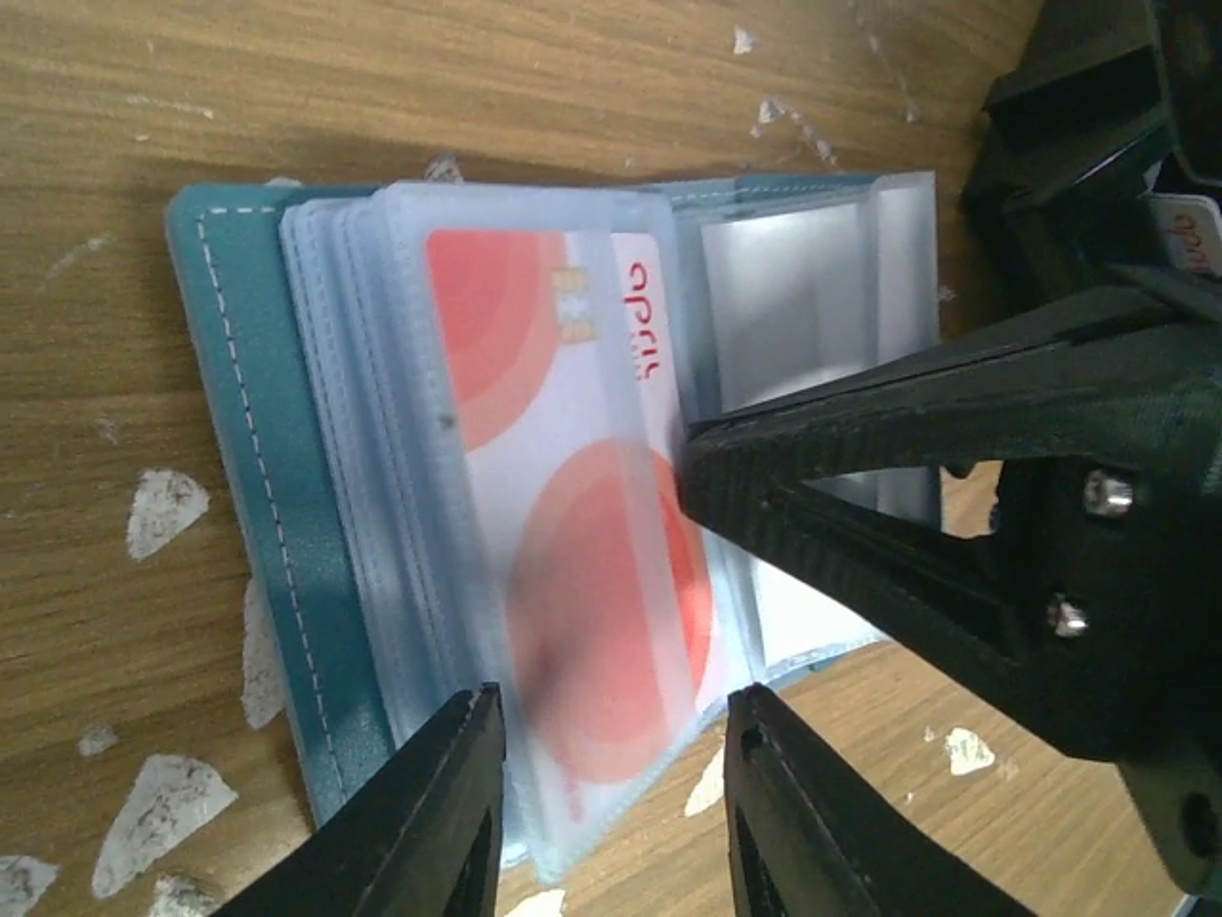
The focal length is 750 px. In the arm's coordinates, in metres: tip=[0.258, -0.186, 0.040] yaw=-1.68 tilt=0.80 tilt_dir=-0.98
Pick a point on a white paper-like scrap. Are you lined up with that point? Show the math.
White paper-like scrap: pixel (167, 501)
Going straight down, the gripper lands at: (544, 707)
Error right in the picture ≈ -0.046 m
Error up in the picture ≈ 0.031 m
Picture right, in the arm's axes = (cos(yaw), sin(yaw)) = (cos(-1.68), sin(-1.68)) = (-0.109, -0.994)
Picture up, in the arm's axes = (-sin(yaw), cos(yaw)) = (0.994, -0.109)
Move = error right × picture right + error up × picture up = -0.046 × (-0.109, -0.994) + 0.031 × (0.994, -0.109) = (0.036, 0.042) m
New position = tip + move = (0.258, -0.186) + (0.036, 0.042) = (0.294, -0.144) m
Length of the move = √(0.036² + 0.042²) = 0.055 m
Lined up (within 0.02 m)? 0.055 ≥ 0.02, so no
